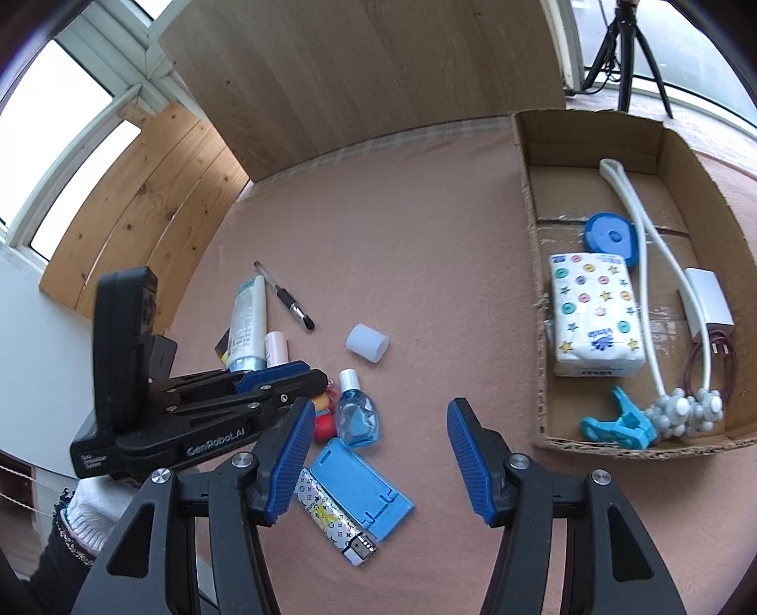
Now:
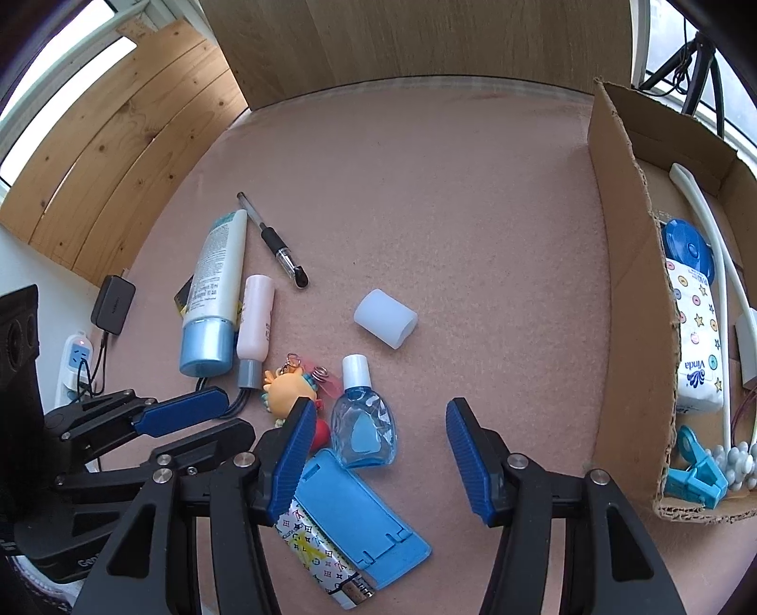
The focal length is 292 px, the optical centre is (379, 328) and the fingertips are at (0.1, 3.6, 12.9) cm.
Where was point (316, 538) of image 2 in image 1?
[330, 506]
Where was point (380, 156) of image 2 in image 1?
[356, 219]
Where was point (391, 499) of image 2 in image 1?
[381, 469]
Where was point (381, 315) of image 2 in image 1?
[364, 341]
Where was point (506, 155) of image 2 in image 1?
[452, 199]
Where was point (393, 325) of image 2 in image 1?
[372, 347]
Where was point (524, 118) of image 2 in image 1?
[468, 159]
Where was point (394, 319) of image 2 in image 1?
[373, 342]
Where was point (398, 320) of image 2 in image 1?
[375, 343]
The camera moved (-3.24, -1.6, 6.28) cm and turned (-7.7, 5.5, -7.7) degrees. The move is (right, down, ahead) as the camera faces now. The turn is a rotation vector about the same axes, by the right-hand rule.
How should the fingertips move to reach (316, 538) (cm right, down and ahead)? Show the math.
In image 1: (330, 506)
Lens distortion: too large to triangulate
Estimated depth ≈ 11.8 cm
Right of the camera ≈ -3.2 cm
Down from the camera ≈ 10.7 cm
From the fingertips = (right, down, depth) − fingertips = (-3.2, 10.7, 11.8) − (0.1, 3.6, 12.9) = (-3.3, 7.1, -1.1) cm
If I closed now, would that point be between the fingertips? no
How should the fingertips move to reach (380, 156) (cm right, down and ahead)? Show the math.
In image 1: (356, 219)
Lens distortion: large, but it has little effect on this depth
Without the rotation = (356, 219) rotated by (7.7, -5.5, 7.7) degrees = (344, 166)
Shift in x = 344 − 380 = -36 px
Pixels from centre = 344 − 379 = -35 px
Depth = (focal length × move right − pixels from centre × move ahead) ÷ shift = (292 × (-3.24) − (-35) × 6.28) ÷ (-36) = (-946.08 − (-219.8)) ÷ (-36) = -726.28 ÷ (-36) = 20.2 cm
Right of the camera ≈ 0.0 cm
Down from the camera ≈ -13.6 cm
From the fingertips = (right, down, depth) − fingertips = (0.0, -13.6, 20.2) − (0.1, 3.6, 12.9) = (-0.1, -17.2, 7.3) cm
If I closed now, would that point be between the fingertips? no
